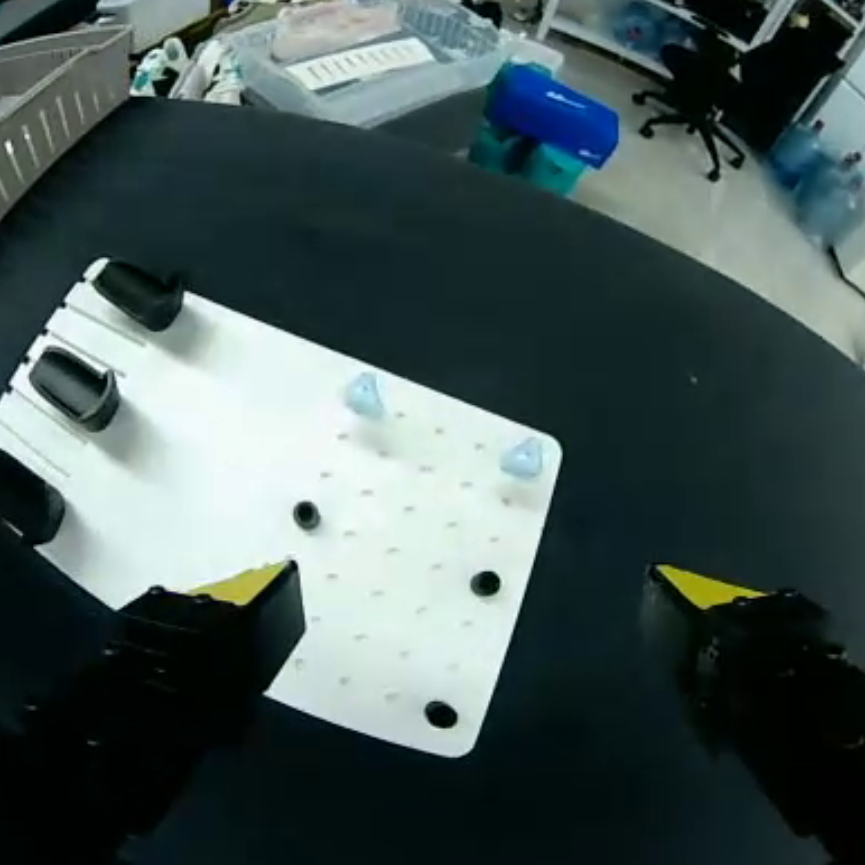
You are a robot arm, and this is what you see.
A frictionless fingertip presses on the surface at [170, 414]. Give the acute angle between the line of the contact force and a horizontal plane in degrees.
90°
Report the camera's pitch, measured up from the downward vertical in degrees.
23°
